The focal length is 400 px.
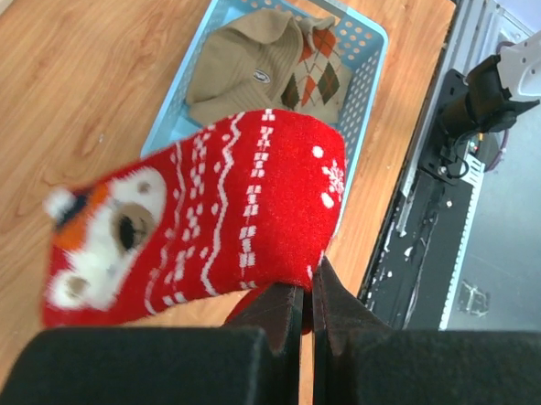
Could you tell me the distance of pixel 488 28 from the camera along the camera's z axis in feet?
2.29

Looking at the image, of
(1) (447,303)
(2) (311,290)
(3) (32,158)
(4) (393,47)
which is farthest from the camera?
(4) (393,47)

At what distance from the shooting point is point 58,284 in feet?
0.54

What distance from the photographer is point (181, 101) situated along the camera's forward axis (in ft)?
1.51

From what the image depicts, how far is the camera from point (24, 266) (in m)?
0.41

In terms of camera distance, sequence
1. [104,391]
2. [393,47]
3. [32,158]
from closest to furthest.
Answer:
[104,391] → [32,158] → [393,47]

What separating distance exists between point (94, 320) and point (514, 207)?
0.65 meters

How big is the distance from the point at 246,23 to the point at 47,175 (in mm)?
270

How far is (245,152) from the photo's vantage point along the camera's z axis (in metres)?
0.14

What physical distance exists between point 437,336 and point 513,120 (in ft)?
1.79

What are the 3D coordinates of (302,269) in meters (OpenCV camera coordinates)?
(0.009, 0.019, 0.111)

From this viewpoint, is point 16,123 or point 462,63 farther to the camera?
point 462,63

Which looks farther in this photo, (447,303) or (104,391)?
(447,303)

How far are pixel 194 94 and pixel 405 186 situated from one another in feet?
1.03

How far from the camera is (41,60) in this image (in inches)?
17.88

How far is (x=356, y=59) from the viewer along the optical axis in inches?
21.46

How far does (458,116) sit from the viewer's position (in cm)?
55.6

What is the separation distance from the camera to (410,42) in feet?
2.06

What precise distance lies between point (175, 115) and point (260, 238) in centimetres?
36.6

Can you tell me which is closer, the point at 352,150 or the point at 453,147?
the point at 352,150

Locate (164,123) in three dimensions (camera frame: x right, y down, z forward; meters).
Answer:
(-0.104, -0.078, 0.408)

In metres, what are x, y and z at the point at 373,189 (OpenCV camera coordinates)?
(0.145, -0.018, 0.541)

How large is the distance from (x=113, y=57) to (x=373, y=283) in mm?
420
